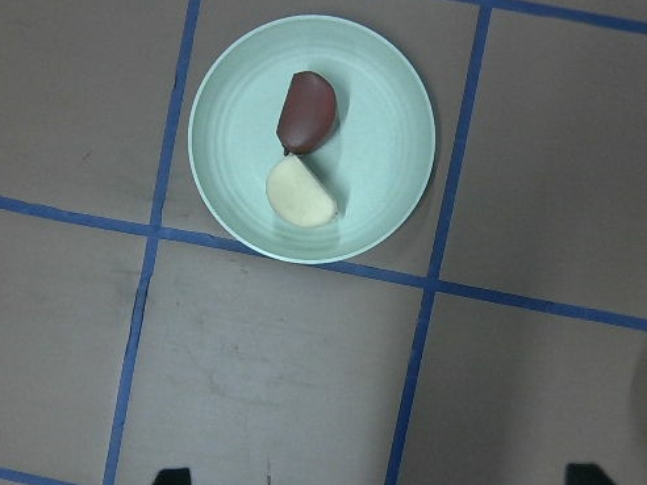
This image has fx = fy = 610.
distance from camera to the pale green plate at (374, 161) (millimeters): 513
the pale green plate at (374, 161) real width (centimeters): 20.0
